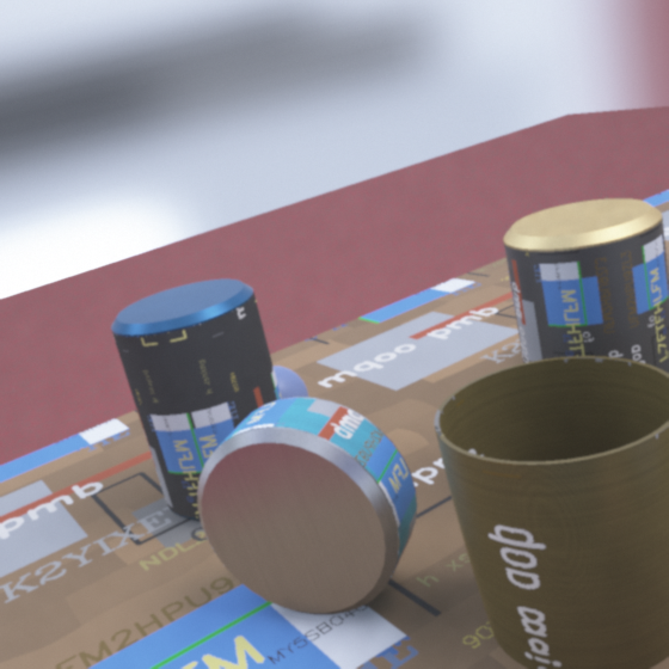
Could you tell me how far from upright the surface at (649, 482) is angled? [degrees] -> around 2°
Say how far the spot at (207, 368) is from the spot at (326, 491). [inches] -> around 5 in
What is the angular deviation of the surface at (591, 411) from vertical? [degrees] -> around 3°
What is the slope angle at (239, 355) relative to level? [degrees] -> around 90°
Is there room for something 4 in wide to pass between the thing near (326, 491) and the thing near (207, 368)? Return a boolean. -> false
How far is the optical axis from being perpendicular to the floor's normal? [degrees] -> around 18°
